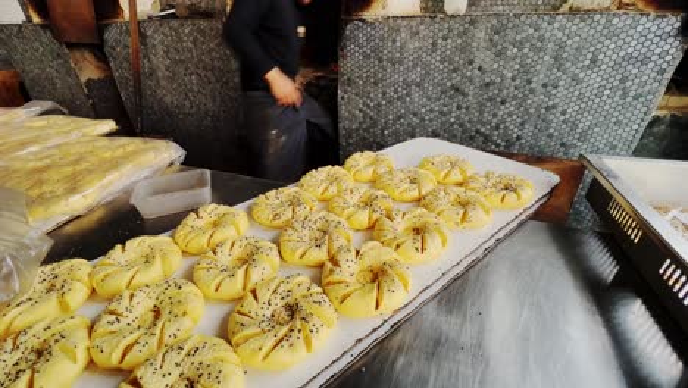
Has the golden baked bun at (x=144, y=322) got more than 20 centimeters of space between it and the camera? Yes.
Does the spot at pixel (x=515, y=202) sit beyond the 22 centimeters mark from the camera? Yes.
Give the 3D distance separating the spot at pixel (x=496, y=231) and the golden baked bun at (x=144, y=322). 38.6 centimeters.
